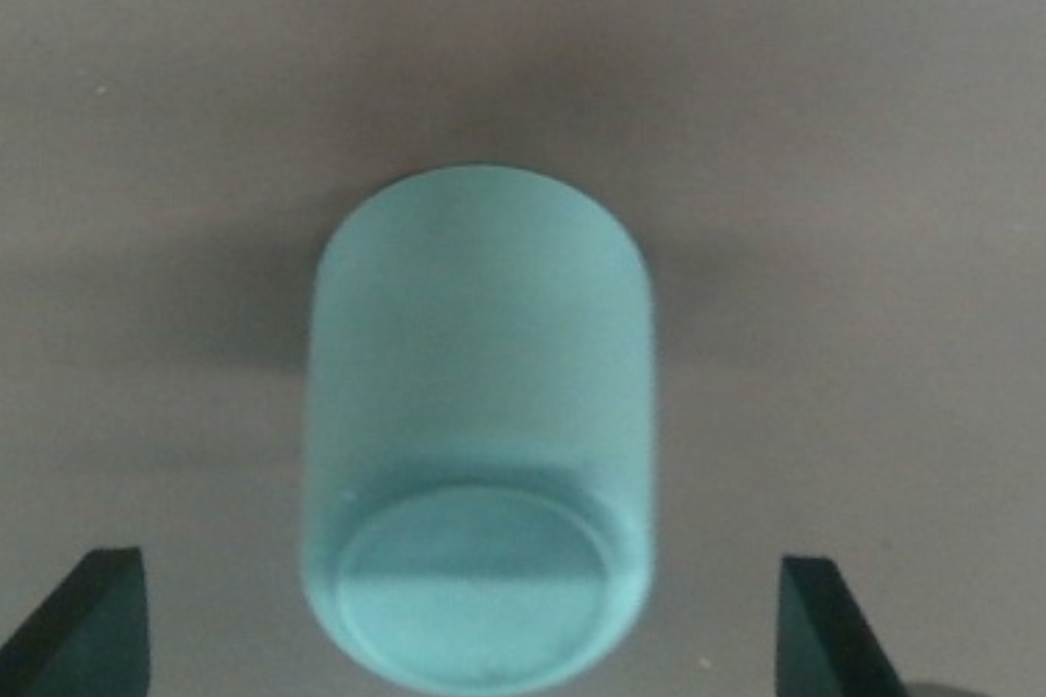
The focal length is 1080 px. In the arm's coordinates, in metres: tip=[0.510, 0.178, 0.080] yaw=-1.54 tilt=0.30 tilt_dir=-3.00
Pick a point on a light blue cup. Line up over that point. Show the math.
Light blue cup: at (478, 423)
Where the gripper would land: (474, 564)
Offset right in the picture ~ 0.001 m
Offset up in the picture ~ 0.023 m
Picture right, in the arm's axes = (cos(yaw), sin(yaw)) = (cos(-1.54), sin(-1.54)) = (0.031, -1.000)
Picture up, in the arm's axes = (-sin(yaw), cos(yaw)) = (1.000, 0.031)
Move = offset right * picture right + offset up * picture up = 0.001 * (0.031, -1.000) + 0.023 * (1.000, 0.031) = (0.023, 0.000) m
New position = tip + move = (0.510, 0.178) + (0.023, 0.000) = (0.533, 0.178) m
Length of the move = sqrt(0.023**2 + 0.000**2) = 0.023 m
Already lined up (within 0.02 m)? 0.023 >= 0.02, so no
